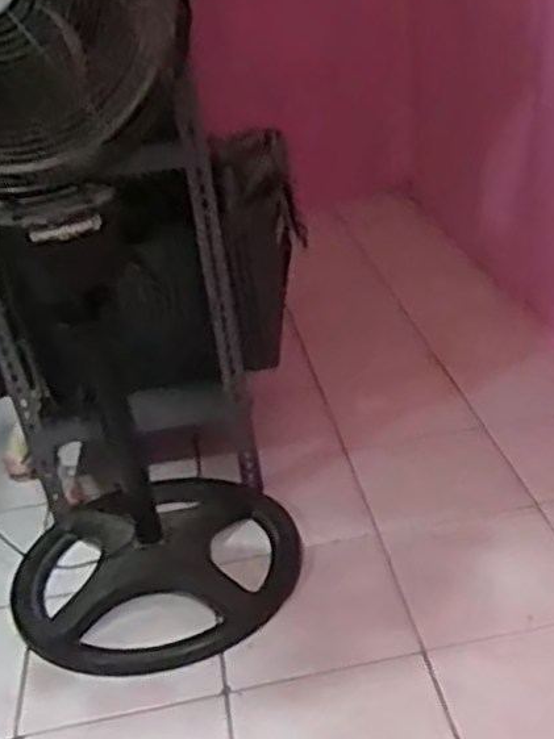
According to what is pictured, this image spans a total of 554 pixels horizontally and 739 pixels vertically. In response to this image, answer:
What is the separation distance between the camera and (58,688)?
1303 mm

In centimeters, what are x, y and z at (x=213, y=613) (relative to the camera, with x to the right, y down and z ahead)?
(-10.3, 40.5, 139.3)

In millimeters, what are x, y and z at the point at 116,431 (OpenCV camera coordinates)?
(-307, 131, 1713)

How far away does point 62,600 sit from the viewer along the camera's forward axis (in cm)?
146.8

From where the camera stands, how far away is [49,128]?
121.9 centimetres

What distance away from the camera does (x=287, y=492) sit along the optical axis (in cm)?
165.9

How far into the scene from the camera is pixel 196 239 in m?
1.48

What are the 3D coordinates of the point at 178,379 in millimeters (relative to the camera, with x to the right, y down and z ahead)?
(-180, 28, 1655)

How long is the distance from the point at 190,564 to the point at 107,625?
164 mm

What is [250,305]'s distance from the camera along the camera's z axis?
1.61m

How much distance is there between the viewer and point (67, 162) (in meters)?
1.29

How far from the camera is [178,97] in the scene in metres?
1.33

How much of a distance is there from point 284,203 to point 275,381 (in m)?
0.51

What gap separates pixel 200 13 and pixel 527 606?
1858 millimetres

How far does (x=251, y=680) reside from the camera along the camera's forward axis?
1268 mm

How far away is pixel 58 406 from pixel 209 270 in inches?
16.21
